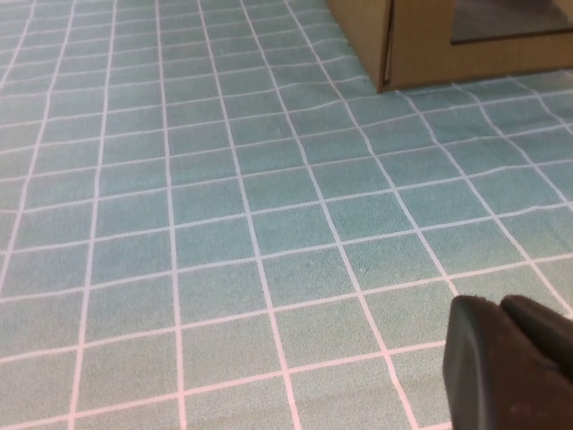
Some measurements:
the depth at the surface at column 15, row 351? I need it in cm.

The depth is 26.3 centimeters.

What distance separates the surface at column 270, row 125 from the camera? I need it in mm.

Roughly 408 millimeters.

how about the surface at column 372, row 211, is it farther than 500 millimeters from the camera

No

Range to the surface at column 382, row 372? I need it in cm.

Approximately 24.5 centimeters.

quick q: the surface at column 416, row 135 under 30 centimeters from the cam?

No

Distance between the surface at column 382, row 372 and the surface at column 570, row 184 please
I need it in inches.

It's about 7.3 inches.

